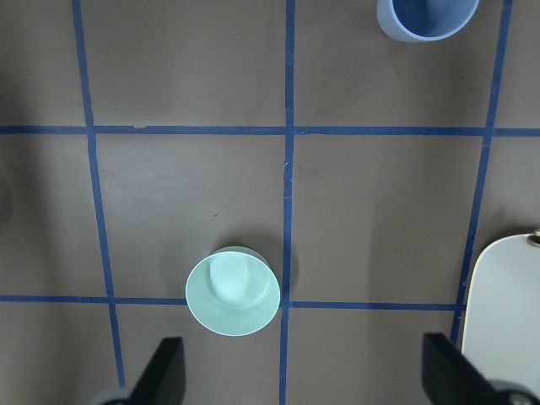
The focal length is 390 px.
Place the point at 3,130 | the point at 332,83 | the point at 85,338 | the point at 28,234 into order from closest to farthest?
1. the point at 332,83
2. the point at 3,130
3. the point at 28,234
4. the point at 85,338

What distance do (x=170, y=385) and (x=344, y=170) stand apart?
1.274ft

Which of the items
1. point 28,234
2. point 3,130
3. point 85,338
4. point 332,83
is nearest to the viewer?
point 332,83

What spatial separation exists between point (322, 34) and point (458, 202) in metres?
0.26

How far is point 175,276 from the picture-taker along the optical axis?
21.02 inches

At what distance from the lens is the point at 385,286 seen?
526 millimetres

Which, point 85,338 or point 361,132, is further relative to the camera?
point 85,338

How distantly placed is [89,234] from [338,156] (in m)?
0.34

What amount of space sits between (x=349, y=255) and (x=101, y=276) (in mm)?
339

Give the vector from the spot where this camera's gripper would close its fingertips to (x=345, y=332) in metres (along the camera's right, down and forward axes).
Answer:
(0.092, 0.123, 0.389)

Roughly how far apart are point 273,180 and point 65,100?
26.9 centimetres

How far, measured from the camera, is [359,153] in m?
0.47

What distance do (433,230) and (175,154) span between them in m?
0.34

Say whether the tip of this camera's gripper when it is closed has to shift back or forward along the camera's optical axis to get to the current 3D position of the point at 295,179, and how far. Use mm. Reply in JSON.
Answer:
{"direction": "forward", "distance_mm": 327}

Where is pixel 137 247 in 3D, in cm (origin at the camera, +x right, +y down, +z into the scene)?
(-17.9, 5.8, 52.4)

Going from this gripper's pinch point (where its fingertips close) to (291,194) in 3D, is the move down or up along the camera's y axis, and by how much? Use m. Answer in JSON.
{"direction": "up", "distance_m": 0.070}

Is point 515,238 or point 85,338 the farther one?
point 85,338

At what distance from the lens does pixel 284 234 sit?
1.672 feet

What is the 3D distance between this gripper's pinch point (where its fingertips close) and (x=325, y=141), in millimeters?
343

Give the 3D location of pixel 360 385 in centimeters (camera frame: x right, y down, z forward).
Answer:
(13.2, 26.7, 57.6)

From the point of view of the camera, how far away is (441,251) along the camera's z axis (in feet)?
1.67

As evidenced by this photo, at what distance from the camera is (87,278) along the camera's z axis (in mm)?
541

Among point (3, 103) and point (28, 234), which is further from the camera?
point (28, 234)

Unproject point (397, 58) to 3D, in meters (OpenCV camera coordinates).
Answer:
(0.143, -0.164, 0.441)

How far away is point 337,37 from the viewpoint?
437mm

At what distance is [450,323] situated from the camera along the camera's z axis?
53.9 centimetres

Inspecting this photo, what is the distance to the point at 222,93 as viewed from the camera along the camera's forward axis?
0.46m
